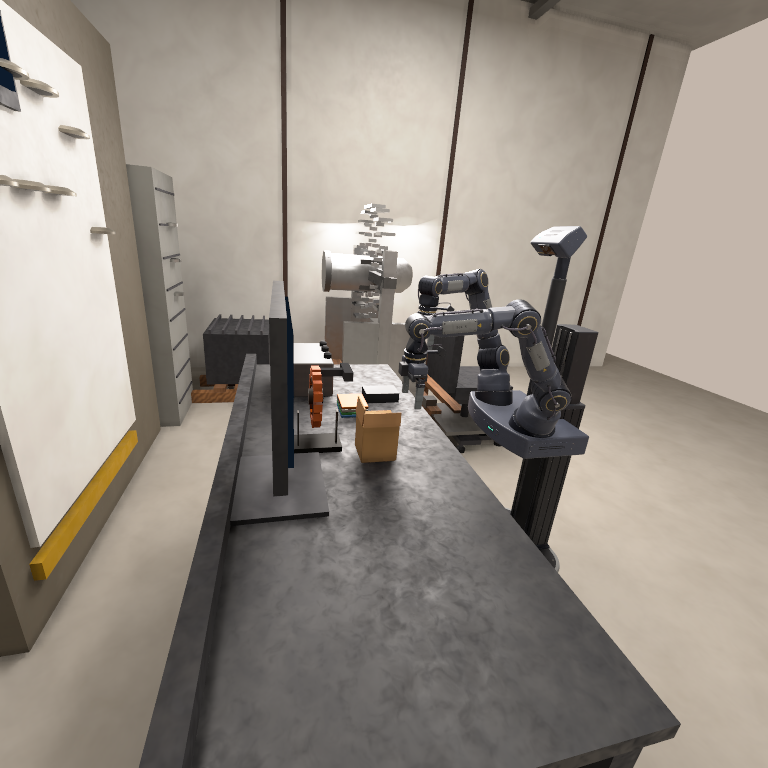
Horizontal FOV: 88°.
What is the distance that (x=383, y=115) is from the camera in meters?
4.048

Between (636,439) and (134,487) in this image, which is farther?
(636,439)

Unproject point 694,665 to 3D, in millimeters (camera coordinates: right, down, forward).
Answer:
(1270, 1151, 1609)

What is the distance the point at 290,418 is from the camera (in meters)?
0.800

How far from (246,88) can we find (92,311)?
9.867ft

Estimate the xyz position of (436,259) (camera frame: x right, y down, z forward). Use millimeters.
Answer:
(629, -1492, 4714)

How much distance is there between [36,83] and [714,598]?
11.917ft

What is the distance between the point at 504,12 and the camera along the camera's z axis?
3986 mm

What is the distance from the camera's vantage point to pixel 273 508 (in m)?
1.009

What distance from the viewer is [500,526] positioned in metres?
1.034

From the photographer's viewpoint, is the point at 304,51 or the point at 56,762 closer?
the point at 56,762

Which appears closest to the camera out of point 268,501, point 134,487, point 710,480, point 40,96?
point 268,501

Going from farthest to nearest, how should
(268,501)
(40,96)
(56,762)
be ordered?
1. (40,96)
2. (56,762)
3. (268,501)

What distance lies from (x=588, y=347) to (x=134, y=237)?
9.083ft

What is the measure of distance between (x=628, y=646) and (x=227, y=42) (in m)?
5.203

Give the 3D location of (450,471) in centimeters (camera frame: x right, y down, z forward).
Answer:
(21.4, 28.1, 126.6)

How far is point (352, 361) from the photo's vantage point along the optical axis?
3.185 m

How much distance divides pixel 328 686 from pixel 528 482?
1361mm

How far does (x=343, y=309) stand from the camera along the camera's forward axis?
4.324m

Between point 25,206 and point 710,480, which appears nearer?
point 25,206

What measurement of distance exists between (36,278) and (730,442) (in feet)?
16.898

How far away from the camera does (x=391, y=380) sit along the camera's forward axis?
204.0cm

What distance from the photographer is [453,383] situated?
9.691 feet
